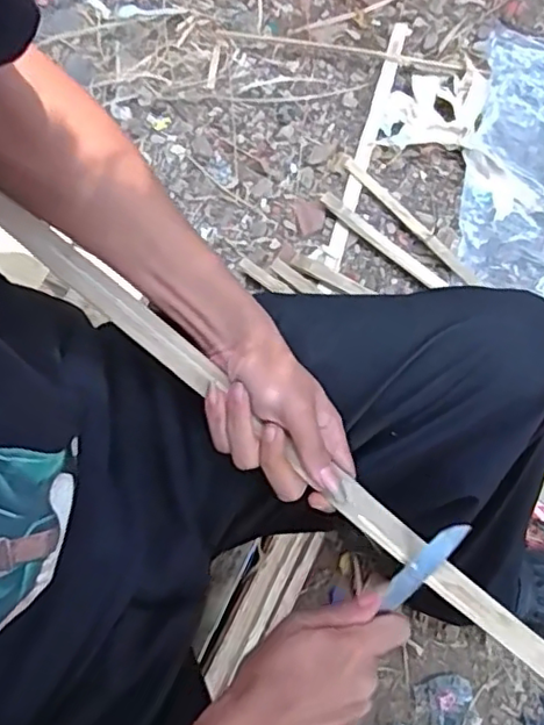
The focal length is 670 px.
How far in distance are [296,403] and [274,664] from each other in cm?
16.3

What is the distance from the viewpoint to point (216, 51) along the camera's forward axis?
4.057ft

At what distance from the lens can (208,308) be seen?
453 mm

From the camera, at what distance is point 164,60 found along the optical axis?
1241 millimetres

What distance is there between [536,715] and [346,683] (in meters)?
0.497

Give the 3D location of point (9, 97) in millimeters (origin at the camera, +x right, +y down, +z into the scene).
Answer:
(-143, -150, 416)

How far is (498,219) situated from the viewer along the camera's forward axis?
1.031 m

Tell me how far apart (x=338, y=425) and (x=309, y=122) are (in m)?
0.834

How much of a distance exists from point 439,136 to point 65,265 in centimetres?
80.7

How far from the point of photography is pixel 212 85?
121.0 centimetres

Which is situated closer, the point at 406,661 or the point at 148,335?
the point at 148,335

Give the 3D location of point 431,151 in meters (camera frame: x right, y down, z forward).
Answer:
(0.269, -0.347, 1.080)

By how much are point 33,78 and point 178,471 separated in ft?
0.822

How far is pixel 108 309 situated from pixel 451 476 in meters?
0.264

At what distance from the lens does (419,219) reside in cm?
106.3

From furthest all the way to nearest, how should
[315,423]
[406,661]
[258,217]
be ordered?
[258,217], [406,661], [315,423]

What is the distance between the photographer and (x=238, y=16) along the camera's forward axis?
125.9 cm

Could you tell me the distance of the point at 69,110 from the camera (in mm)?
430

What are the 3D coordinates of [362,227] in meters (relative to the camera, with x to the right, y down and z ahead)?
(0.146, -0.207, 1.027)

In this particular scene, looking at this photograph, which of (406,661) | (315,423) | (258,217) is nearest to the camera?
(315,423)

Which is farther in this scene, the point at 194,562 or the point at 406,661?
the point at 406,661

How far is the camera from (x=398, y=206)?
3.431 ft
